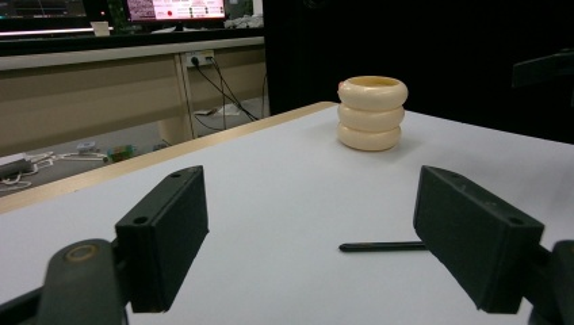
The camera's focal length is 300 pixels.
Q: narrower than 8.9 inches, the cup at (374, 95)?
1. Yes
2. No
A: 1
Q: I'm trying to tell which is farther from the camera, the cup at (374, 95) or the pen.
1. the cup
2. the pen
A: 1
